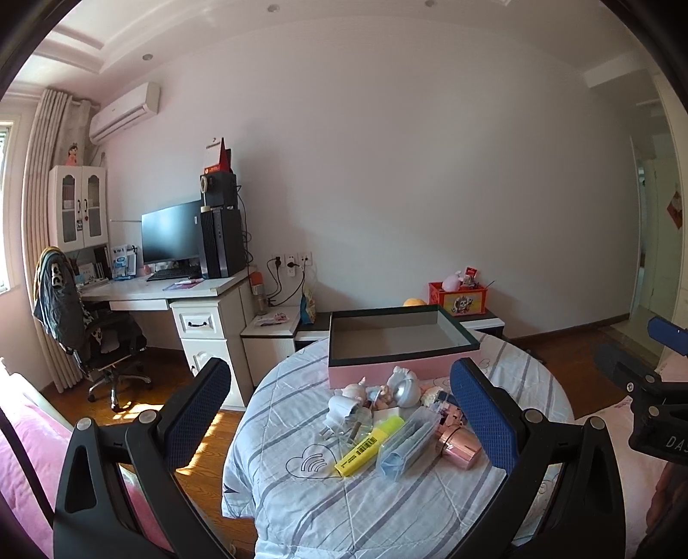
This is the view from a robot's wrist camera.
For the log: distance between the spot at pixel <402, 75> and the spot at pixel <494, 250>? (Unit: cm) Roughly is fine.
Roughly 135 centimeters
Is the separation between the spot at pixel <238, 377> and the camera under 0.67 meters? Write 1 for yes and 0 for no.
0
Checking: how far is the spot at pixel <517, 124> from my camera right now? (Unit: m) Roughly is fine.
Roughly 1.34 meters
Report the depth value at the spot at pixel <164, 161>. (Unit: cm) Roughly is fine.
Roughly 151 centimeters
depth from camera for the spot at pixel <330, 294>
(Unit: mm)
Roughly 1678 millimeters
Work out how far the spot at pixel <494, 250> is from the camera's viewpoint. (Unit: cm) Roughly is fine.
Roughly 157 centimeters
